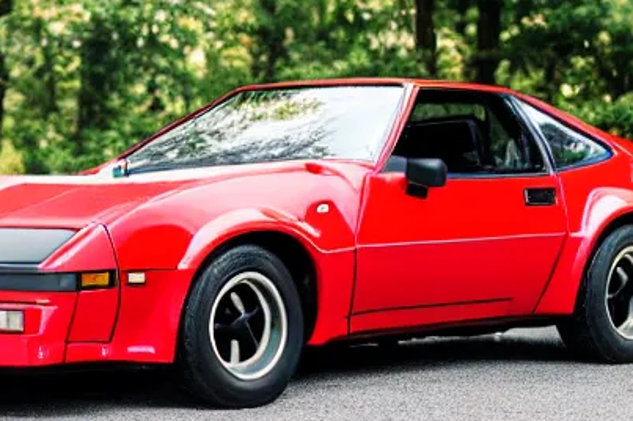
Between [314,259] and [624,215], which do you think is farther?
[624,215]

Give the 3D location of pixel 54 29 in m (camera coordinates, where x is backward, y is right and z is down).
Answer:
(-21.41, -3.27, -2.26)

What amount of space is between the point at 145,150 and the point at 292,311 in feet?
5.50

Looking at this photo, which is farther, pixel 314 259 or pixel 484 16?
pixel 484 16

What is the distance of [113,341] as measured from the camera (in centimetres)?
683

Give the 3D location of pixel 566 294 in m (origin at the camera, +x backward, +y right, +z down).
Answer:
(-8.79, 1.28, 0.43)

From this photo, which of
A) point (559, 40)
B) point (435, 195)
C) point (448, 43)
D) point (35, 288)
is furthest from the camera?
point (448, 43)

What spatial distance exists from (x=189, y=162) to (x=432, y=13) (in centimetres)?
1338

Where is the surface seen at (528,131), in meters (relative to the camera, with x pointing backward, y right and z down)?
(-8.95, 1.11, -0.42)

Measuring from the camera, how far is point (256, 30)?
24.1m

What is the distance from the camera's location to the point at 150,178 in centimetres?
772

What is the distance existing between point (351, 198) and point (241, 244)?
0.69m

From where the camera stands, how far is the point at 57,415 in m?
7.10

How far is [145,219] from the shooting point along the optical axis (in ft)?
22.8

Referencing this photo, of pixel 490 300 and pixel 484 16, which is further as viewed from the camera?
pixel 484 16

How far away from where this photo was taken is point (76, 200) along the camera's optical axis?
7.24 m

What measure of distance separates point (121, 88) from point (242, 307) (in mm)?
14945

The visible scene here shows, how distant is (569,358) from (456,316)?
1201mm

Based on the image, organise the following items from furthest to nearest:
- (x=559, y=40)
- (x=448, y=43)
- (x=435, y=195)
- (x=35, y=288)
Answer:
1. (x=448, y=43)
2. (x=559, y=40)
3. (x=435, y=195)
4. (x=35, y=288)

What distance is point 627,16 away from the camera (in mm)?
18160

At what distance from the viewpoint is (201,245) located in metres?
7.00

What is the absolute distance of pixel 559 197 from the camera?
8.78 meters

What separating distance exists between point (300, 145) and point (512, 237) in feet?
3.89
